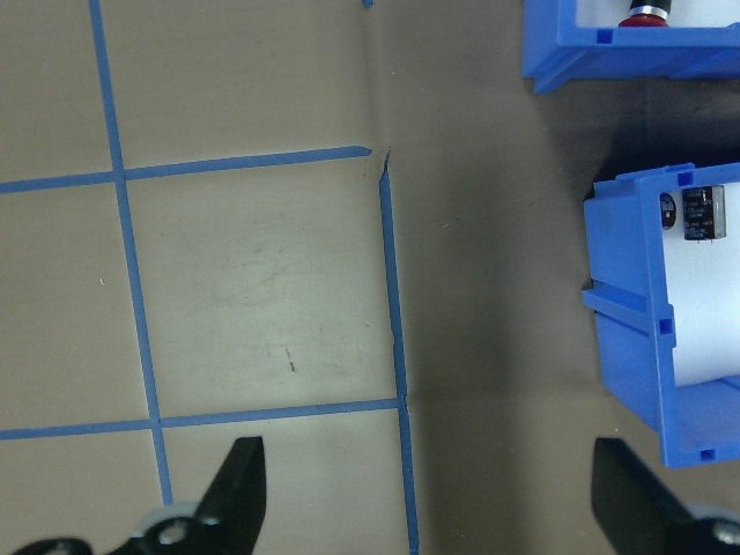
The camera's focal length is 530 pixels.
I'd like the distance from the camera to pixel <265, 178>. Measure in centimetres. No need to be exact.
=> 48 cm
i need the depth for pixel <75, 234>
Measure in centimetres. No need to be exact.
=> 49 cm
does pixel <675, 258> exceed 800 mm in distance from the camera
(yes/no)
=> No
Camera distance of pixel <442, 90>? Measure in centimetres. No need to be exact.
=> 47 cm
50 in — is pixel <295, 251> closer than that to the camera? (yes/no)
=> Yes
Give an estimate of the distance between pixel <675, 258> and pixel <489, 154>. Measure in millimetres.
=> 192 mm
